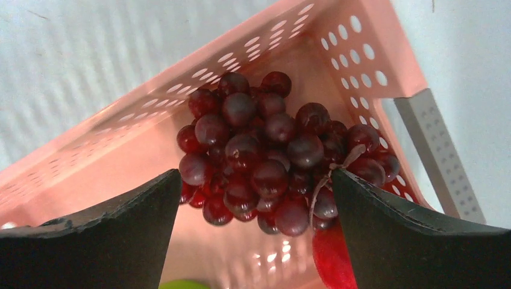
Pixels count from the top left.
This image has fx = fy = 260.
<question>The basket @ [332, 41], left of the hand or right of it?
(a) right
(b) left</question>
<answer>a</answer>
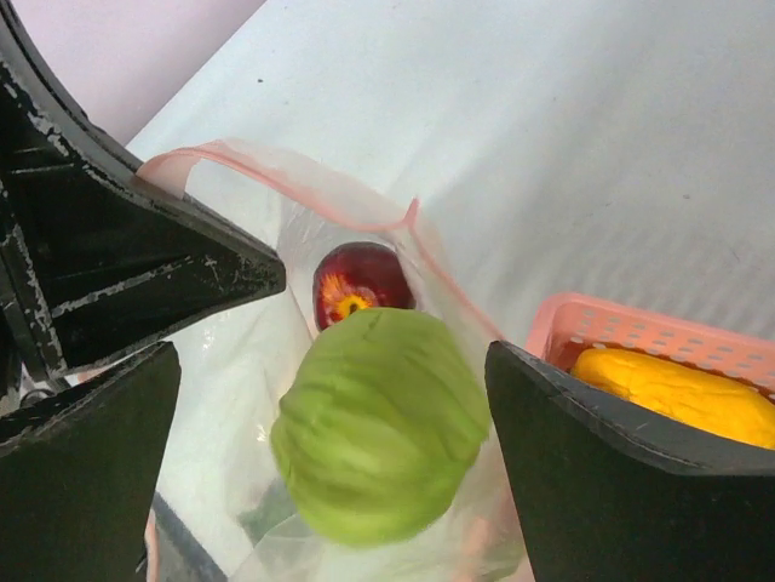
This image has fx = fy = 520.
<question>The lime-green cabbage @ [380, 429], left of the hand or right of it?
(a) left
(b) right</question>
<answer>b</answer>
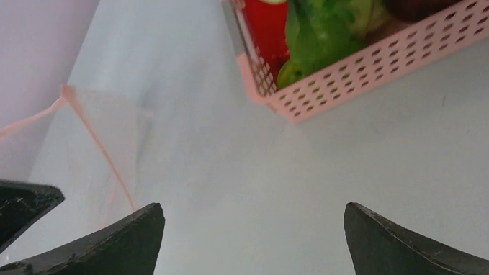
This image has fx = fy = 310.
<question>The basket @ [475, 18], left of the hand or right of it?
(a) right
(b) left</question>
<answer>a</answer>
